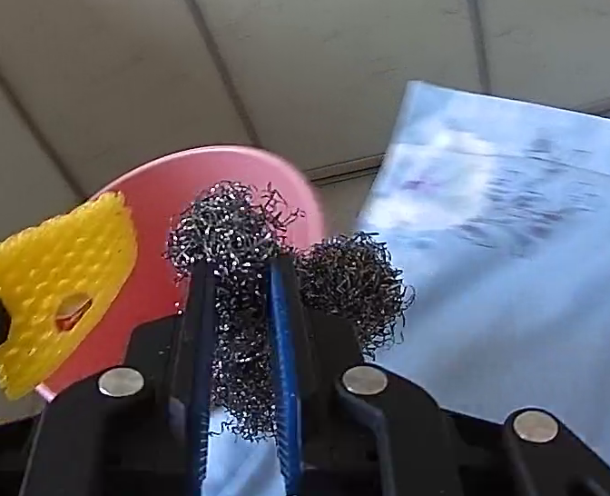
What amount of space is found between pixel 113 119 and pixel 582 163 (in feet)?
2.584

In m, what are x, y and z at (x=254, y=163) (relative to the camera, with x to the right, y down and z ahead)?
(-0.036, -0.060, 0.394)

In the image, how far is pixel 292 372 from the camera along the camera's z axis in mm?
89

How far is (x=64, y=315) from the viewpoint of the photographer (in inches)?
7.03

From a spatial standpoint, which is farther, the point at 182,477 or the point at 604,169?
the point at 604,169

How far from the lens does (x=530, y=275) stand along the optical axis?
28.2cm

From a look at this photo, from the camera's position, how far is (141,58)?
0.801 m

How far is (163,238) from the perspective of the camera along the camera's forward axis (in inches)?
18.17

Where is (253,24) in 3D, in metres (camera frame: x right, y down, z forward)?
(-0.072, -0.321, 0.762)

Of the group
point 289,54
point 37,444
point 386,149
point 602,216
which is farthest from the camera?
point 386,149

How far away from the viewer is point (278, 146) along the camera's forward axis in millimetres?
947

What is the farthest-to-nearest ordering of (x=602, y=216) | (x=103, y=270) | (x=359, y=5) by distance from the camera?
1. (x=359, y=5)
2. (x=602, y=216)
3. (x=103, y=270)

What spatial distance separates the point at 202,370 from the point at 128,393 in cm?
1.4

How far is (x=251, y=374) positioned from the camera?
0.479 feet

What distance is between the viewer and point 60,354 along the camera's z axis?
0.580 feet

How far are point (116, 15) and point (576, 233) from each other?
27.94 inches

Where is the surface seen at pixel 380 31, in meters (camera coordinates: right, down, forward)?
(0.117, -0.313, 0.773)

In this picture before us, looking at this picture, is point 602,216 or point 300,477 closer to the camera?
point 300,477

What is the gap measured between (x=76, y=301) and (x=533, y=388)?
0.668 feet

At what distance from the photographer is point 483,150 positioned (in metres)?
0.333

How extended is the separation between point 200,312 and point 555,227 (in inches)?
9.65

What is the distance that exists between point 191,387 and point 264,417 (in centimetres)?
6.8

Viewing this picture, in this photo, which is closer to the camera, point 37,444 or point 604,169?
point 37,444
